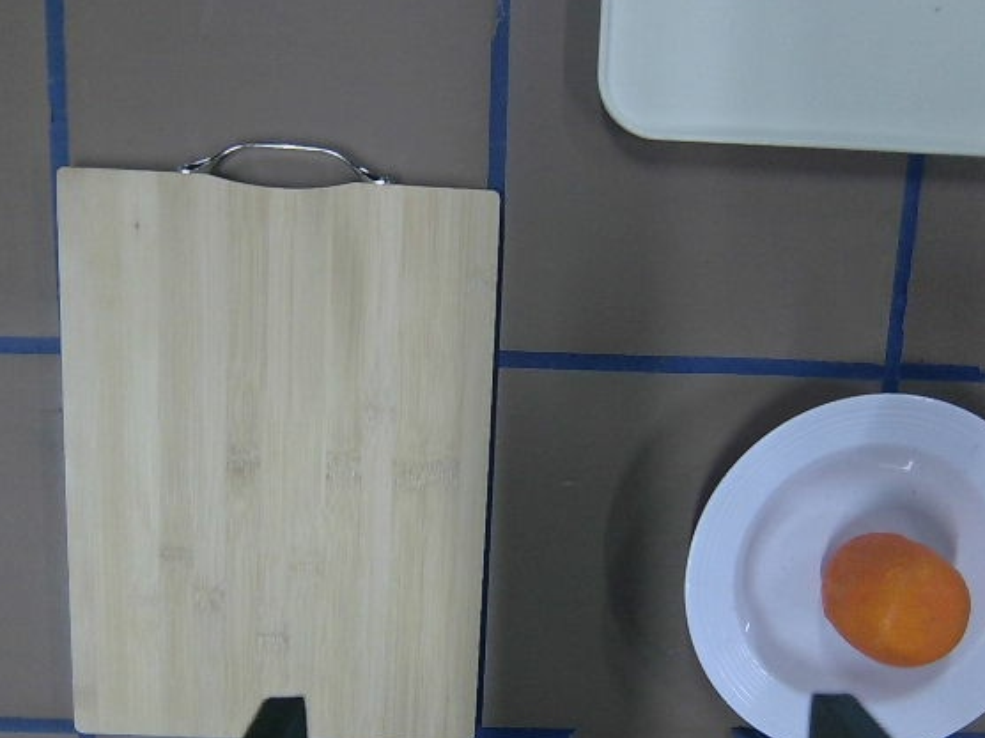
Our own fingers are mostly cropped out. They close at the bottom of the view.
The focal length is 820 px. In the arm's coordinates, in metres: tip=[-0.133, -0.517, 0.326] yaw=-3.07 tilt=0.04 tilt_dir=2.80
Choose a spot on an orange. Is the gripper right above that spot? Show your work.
Orange: pixel (897, 600)
Spot straight below the gripper: (489, 449)
Gap right in the image ~ 0.215 m
Gap up in the image ~ -0.079 m
Image right, in the arm's axes = (cos(yaw), sin(yaw)) = (cos(-3.07), sin(-3.07)) = (-0.997, -0.072)
Image up, in the arm's axes = (-sin(yaw), cos(yaw)) = (0.072, -0.997)
Move = gap right * image right + gap up * image up = 0.215 * (-0.997, -0.072) + (-0.079) * (0.072, -0.997) = (-0.220, 0.063) m
Target = tip + move = (-0.133, -0.517) + (-0.220, 0.063) = (-0.353, -0.454) m
Length of the move = sqrt((-0.220)**2 + 0.063**2) = 0.229 m
Lined up (within 0.02 m)? 0.229 >= 0.02, so no
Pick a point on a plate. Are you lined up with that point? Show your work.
Plate: pixel (916, 468)
Spot straight below the gripper: (489, 449)
Gap right in the image ~ 0.251 m
Gap up in the image ~ -0.016 m
Image right, in the arm's axes = (cos(yaw), sin(yaw)) = (cos(-3.07), sin(-3.07)) = (-0.997, -0.072)
Image up, in the arm's axes = (-sin(yaw), cos(yaw)) = (0.072, -0.997)
Move = gap right * image right + gap up * image up = 0.251 * (-0.997, -0.072) + (-0.016) * (0.072, -0.997) = (-0.251, -0.002) m
Target = tip + move = (-0.133, -0.517) + (-0.251, -0.002) = (-0.384, -0.519) m
Length of the move = sqrt((-0.251)**2 + (-0.002)**2) = 0.251 m
Lined up (within 0.02 m)? 0.251 >= 0.02, so no
